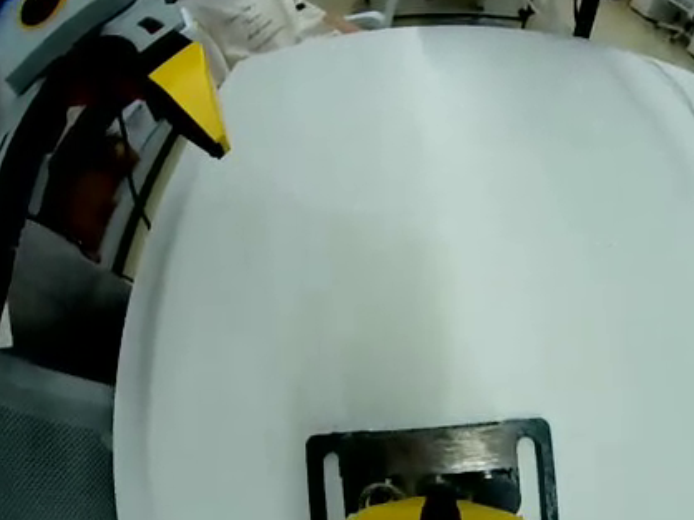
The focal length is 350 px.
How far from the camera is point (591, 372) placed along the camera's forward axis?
16.4 centimetres

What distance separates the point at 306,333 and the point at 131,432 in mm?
166

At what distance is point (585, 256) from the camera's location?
0.664 ft

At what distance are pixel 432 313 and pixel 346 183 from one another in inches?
5.00

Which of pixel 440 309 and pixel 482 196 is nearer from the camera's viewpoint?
pixel 440 309

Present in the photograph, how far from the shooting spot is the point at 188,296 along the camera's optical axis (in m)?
0.258

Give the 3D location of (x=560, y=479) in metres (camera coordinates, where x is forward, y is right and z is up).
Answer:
(0.139, 0.113, -0.118)

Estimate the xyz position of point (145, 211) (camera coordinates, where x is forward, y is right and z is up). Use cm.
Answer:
(150.5, -98.1, 27.4)

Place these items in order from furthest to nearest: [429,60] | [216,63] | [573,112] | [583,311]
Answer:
[216,63], [429,60], [573,112], [583,311]

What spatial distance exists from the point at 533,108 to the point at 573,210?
13.0cm

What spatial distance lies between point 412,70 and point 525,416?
1.168 ft

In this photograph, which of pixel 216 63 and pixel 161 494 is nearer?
pixel 161 494

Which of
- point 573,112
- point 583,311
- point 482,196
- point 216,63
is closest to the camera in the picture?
point 583,311

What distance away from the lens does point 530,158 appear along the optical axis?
10.04 inches

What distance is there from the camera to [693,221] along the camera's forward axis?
0.643 feet

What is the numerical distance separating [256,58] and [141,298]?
1.242 feet

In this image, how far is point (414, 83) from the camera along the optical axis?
33.5 centimetres

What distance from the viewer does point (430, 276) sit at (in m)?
0.219

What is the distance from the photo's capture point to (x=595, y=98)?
289 mm

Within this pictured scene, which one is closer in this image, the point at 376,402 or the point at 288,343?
the point at 376,402

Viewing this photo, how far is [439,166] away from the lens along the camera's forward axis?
0.265 m

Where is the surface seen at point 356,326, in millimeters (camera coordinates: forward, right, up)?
(213, 5, -40)
